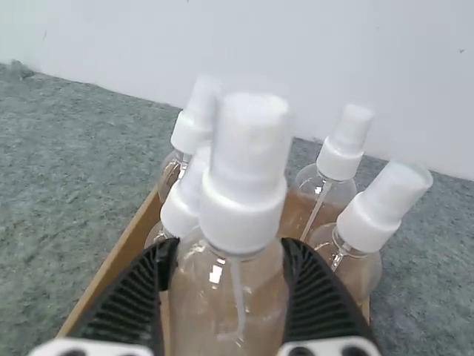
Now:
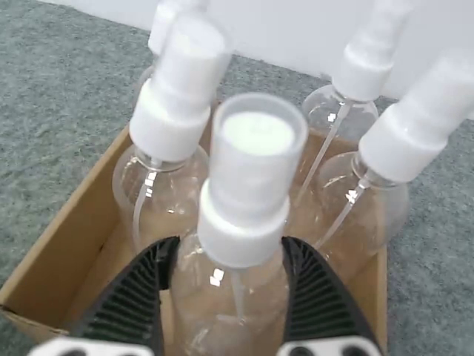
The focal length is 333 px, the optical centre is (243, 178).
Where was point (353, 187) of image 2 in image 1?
[335, 253]
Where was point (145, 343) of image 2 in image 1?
on the gripper
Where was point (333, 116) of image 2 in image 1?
[319, 189]
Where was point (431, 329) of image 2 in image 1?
out of view
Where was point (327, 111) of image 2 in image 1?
[314, 185]
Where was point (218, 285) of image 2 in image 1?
moved
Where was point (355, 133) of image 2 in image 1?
[337, 204]
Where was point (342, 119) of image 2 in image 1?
[326, 194]
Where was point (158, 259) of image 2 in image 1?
on the gripper
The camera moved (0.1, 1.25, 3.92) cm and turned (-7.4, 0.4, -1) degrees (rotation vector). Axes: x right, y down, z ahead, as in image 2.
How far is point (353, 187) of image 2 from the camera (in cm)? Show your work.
Match in image 1: (335, 253)
Lens distortion: small
Corrected for the turn = (335, 253) rotated by (7.4, -0.4, 1) degrees = (330, 210)
Parallax in x = 330 - 353 = -23 px
Pixels from centre = 330 - 243 = 87 px
Depth = (focal length * move right - pixels from centre * move ahead) / parallax = (333 * 0.1 - 87 * 3.92) / (-23) = (33.3 - 341.04) / (-23) = -307.74 / (-23) = 13.4 cm
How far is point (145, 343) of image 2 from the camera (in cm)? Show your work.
Match in image 1: it moves with the camera, so can't triangulate
Depth ~ 8.1 cm
